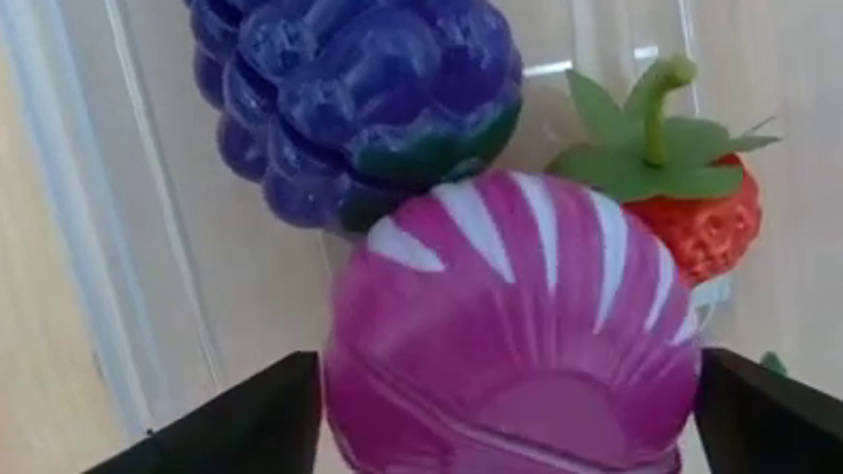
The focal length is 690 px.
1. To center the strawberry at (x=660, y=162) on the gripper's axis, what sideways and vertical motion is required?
Right: 1.1 inches; up: 1.2 inches.
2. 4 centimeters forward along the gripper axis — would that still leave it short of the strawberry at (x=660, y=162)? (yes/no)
No.
